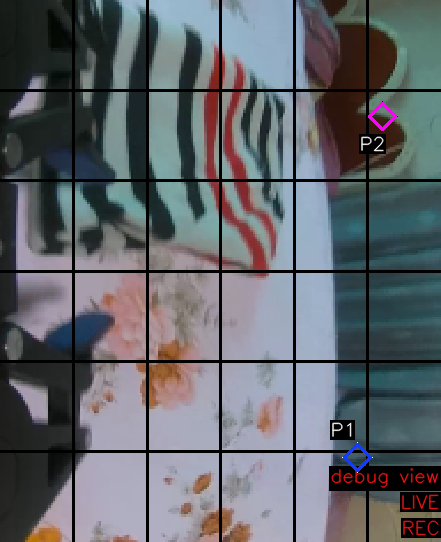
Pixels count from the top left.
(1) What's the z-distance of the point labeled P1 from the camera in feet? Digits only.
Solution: 4.3
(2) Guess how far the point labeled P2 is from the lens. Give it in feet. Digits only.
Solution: 4.7
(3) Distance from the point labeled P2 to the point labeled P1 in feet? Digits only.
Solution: 5.6
